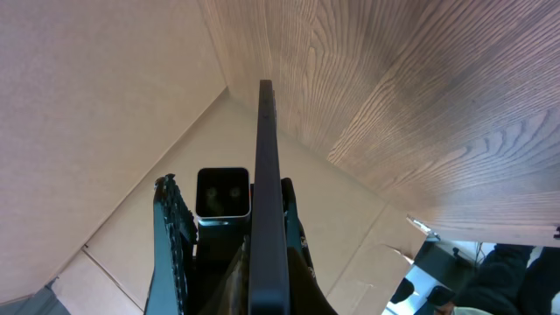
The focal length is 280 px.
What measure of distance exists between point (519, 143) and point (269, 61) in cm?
43.0

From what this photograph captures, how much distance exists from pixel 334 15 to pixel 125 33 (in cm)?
33.6

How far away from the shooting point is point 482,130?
0.377m

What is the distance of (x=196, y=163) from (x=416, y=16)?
74.2cm

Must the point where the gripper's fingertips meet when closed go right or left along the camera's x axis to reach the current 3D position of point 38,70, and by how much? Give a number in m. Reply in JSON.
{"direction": "left", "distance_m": 0.324}

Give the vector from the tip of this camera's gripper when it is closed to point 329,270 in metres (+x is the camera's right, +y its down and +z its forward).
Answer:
(0.158, 0.313, 0.767)

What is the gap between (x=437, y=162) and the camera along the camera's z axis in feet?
1.671

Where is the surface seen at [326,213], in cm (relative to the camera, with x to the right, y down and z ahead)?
(15.5, 18.1, 89.3)

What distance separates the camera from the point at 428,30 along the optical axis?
0.304 m

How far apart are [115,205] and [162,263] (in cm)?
72.3

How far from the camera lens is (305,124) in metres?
0.743

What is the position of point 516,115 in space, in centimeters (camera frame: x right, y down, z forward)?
(27.6, -4.8, 32.4)

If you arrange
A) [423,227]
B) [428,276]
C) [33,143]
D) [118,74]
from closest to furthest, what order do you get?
[33,143] < [118,74] < [423,227] < [428,276]

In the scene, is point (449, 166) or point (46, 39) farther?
point (449, 166)

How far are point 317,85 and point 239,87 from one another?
13.19 inches

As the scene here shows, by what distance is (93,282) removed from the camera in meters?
0.829

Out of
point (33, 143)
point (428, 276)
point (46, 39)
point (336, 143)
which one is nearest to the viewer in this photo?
point (46, 39)

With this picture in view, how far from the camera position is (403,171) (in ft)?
2.037

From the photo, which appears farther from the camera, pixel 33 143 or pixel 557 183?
pixel 33 143

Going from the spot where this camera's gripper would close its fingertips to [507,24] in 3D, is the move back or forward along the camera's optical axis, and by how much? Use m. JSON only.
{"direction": "forward", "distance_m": 0.158}

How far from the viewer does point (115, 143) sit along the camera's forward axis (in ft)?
1.997

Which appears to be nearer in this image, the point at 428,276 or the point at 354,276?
the point at 354,276

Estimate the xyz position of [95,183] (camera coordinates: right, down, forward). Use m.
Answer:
(-0.410, 0.061, 0.636)

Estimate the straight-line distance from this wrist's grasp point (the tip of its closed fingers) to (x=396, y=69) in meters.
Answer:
0.363

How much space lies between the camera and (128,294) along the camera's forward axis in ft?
2.700

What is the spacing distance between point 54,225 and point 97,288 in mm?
327

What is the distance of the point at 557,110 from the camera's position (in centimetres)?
29.1
